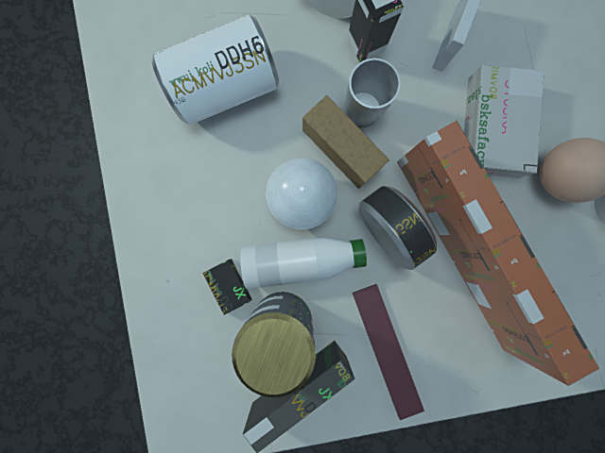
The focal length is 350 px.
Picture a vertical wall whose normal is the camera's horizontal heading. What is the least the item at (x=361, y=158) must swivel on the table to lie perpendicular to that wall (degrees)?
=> 39 degrees
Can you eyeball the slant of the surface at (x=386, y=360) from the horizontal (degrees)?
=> 0 degrees
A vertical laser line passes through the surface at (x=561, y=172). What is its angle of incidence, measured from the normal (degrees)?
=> 62 degrees
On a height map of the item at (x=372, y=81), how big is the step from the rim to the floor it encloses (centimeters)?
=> 6.6 centimeters
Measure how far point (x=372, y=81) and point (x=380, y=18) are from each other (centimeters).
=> 6.1 centimeters
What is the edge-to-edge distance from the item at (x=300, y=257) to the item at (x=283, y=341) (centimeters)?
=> 1.0 centimeters
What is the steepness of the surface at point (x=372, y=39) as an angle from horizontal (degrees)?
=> 90 degrees
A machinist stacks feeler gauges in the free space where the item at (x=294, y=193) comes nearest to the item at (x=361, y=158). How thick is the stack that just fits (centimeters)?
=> 1.7 centimeters
